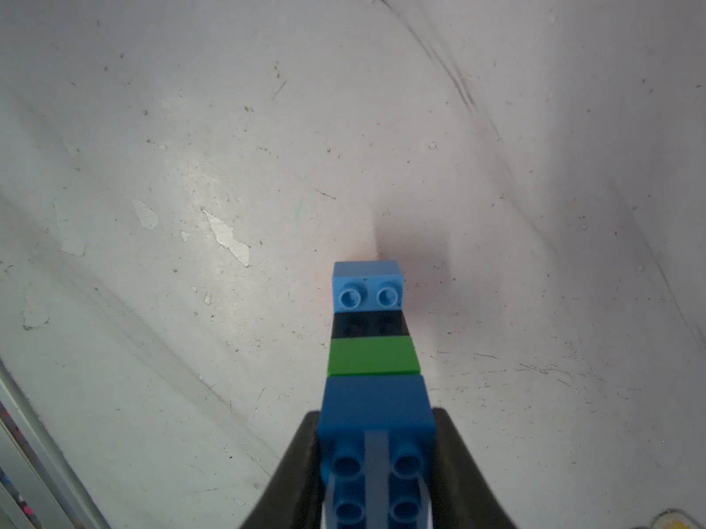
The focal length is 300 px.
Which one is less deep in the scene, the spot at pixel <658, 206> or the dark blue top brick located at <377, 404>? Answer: dark blue top brick located at <377, 404>
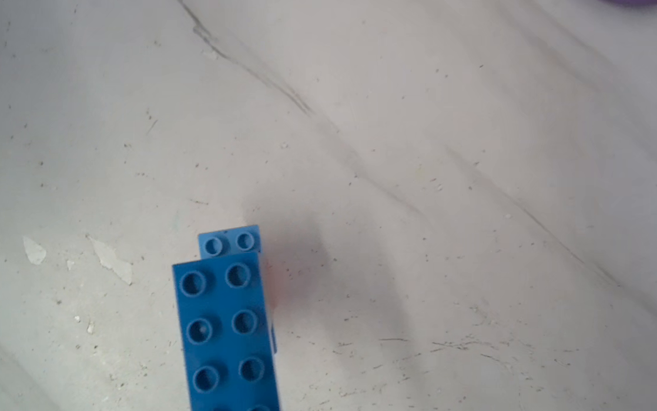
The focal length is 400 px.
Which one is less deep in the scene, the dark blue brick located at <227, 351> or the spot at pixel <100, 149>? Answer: dark blue brick located at <227, 351>
